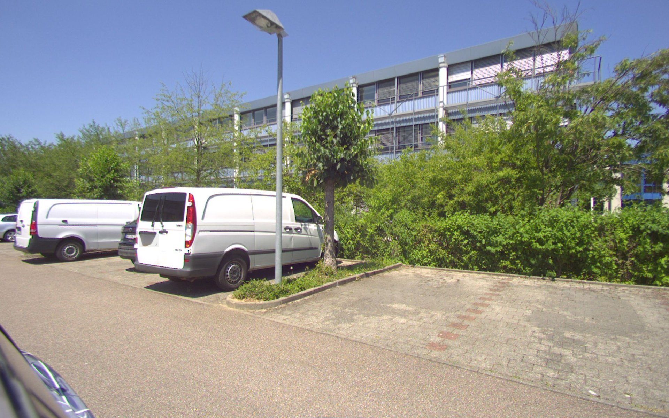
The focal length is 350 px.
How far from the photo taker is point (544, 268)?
24.6 ft

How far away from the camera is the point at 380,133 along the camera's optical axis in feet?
22.1

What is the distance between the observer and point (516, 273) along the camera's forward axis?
7.83 meters

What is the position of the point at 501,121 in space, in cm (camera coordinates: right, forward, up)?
(462, 933, 225)

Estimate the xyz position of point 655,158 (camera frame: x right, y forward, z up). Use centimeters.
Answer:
(759, 809, 112)

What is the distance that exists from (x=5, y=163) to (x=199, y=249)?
35.9m

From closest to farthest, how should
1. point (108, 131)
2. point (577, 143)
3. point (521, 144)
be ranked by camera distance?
point (577, 143) < point (521, 144) < point (108, 131)

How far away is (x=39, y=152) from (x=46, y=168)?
140 inches

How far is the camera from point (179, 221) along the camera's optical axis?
5814 millimetres

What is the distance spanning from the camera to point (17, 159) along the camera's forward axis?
26.9m

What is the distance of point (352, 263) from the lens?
9.69m

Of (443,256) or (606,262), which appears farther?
(443,256)

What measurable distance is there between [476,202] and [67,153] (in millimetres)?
32297

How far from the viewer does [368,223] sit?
994 centimetres

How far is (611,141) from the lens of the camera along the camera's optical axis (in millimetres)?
8464

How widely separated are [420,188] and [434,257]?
257 centimetres

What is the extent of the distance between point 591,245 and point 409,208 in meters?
4.99

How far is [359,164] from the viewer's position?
293 inches

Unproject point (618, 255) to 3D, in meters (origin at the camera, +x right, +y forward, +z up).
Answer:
(5.66, 6.81, -0.90)

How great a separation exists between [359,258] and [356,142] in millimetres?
4127

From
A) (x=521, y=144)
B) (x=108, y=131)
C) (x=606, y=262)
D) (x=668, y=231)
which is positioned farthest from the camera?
(x=108, y=131)

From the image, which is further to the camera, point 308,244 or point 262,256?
point 308,244

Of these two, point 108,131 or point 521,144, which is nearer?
point 521,144
